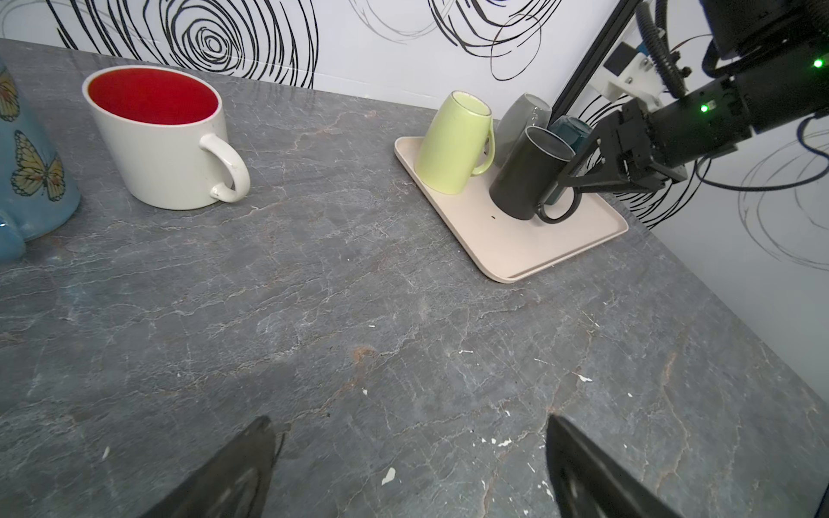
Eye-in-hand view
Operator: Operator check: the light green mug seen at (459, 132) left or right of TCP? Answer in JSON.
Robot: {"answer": "right"}
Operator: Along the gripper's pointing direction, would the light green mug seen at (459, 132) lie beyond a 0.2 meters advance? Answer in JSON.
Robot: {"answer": true}
